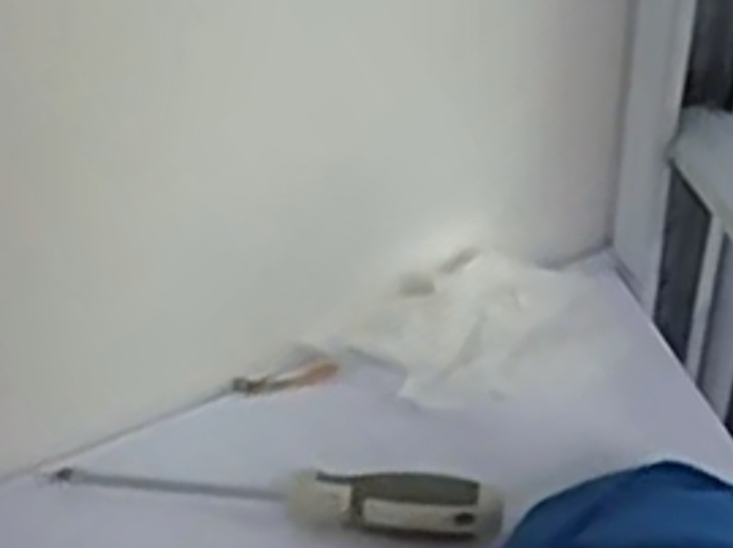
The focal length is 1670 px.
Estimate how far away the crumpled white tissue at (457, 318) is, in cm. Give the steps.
Opposite edges: (340, 350), (599, 299)
Physical size across the line of sight ≈ 11.7 cm
Size in pixels = √((599 - 340)² + (350 - 299)²) = 264 px
Depth = focal length · physical size / size in pixels = 1670 · 11.7 / 264 = 74.0 cm
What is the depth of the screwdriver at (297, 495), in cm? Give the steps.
Opposite edges: (48, 478), (504, 503)
Physical size across the line of sight ≈ 19.1 cm
Size in pixels = √((504 - 48)² + (503 - 478)²) = 457 px
Depth = focal length · physical size / size in pixels = 1670 · 19.1 / 457 = 69.8 cm
